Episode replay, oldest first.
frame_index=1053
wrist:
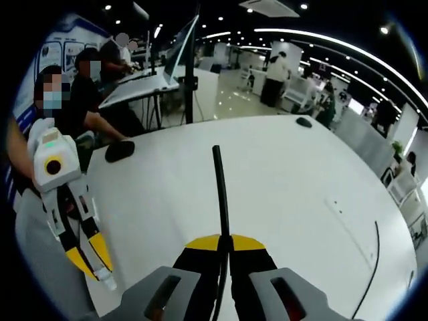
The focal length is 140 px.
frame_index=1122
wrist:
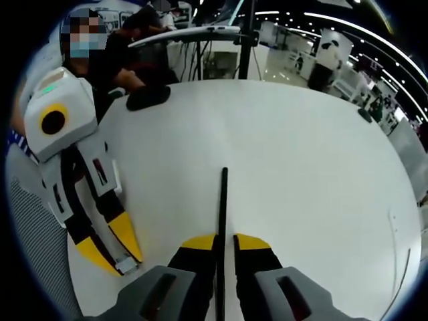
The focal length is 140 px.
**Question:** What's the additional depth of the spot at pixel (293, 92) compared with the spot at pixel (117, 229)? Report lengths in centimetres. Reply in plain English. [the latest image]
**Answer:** Relative to the spot at pixel (117, 229), the spot at pixel (293, 92) is further back by 23.7 cm.

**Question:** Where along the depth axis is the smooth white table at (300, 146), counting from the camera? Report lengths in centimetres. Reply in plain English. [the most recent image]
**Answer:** The distance between the lens and the smooth white table at (300, 146) is 19.5 cm.

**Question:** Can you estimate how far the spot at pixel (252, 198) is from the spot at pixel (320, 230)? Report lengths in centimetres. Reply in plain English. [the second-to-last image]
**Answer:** The distance from the spot at pixel (320, 230) to the spot at pixel (252, 198) is 18.4 cm.

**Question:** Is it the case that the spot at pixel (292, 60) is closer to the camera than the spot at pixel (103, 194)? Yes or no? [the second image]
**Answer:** No.

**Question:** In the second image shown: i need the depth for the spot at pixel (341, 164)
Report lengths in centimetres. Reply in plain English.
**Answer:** The camera is separated from the spot at pixel (341, 164) by 18.2 cm.

